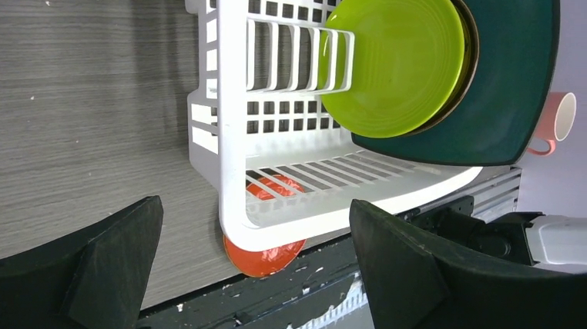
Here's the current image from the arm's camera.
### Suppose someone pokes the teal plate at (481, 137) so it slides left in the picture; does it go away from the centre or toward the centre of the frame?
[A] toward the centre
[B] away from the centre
[A] toward the centre

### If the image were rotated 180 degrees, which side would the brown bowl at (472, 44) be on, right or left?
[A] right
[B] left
[B] left

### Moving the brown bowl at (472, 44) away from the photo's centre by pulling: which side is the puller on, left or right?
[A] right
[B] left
[A] right

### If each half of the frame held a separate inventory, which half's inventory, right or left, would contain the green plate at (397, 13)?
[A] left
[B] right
[B] right

